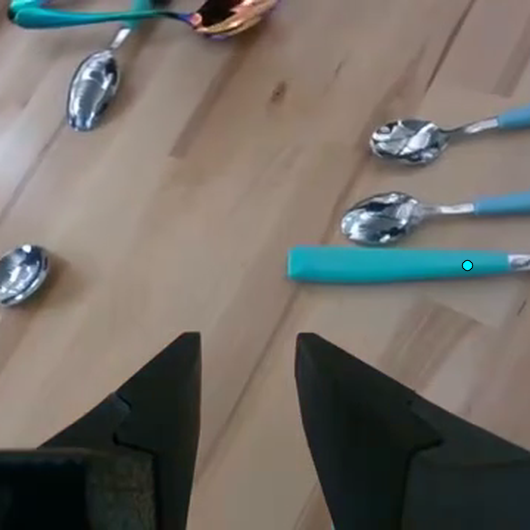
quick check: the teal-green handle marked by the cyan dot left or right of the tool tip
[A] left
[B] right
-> B
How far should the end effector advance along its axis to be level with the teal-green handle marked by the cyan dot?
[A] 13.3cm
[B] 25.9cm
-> A
